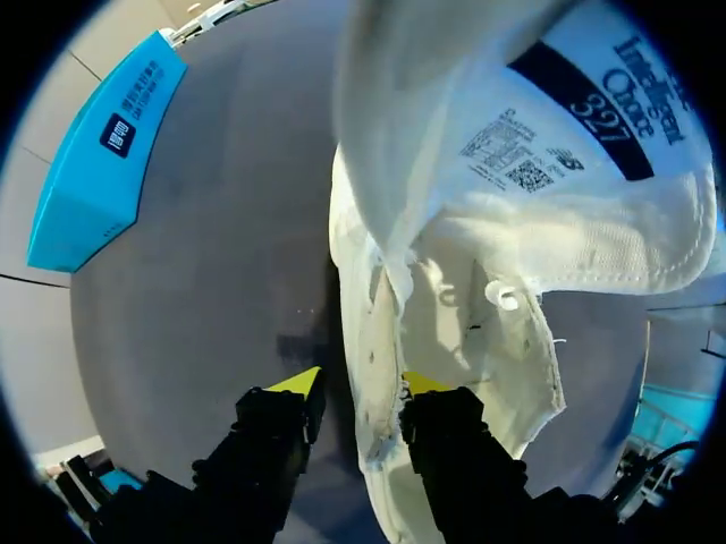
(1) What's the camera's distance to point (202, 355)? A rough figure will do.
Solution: approx. 17 centimeters
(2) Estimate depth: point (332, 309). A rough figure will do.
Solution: approx. 17 centimeters
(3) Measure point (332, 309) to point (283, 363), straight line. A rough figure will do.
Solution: approx. 6 centimeters
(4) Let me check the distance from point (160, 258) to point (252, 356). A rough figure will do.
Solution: approx. 15 centimeters
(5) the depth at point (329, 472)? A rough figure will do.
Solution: approx. 15 centimeters
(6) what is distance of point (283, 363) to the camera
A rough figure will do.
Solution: approx. 17 centimeters
